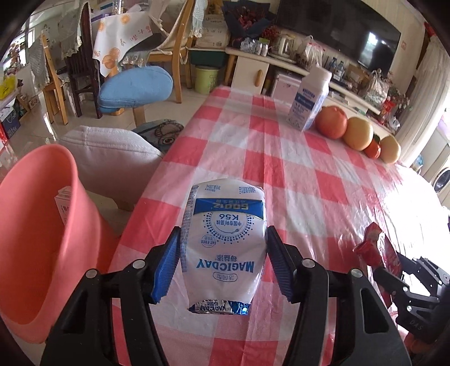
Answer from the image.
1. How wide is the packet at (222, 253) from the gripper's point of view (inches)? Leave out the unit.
2.0
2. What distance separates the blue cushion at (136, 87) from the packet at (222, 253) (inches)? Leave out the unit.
22.0
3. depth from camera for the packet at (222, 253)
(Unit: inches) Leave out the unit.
3.6
